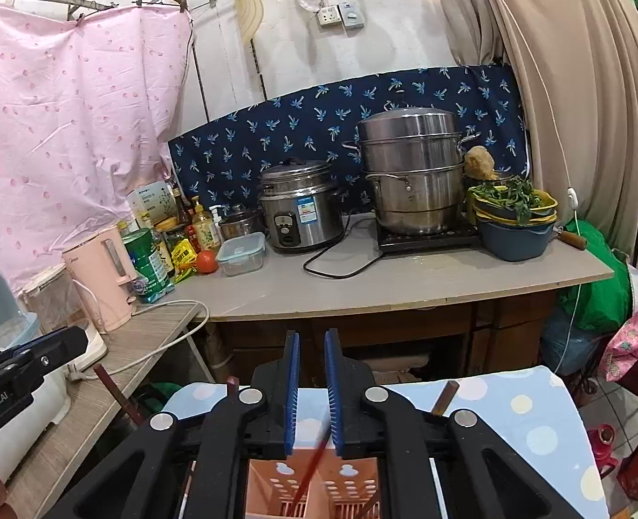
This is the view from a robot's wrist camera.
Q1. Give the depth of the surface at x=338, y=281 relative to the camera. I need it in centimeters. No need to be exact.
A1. 68

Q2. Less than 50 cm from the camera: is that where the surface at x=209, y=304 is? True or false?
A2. False

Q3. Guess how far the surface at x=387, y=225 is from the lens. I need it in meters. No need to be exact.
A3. 0.78

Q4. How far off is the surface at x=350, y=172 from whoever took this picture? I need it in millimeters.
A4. 1048

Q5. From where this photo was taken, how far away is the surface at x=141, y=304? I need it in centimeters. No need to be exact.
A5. 72

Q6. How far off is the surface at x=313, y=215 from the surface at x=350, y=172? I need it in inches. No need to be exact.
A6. 12

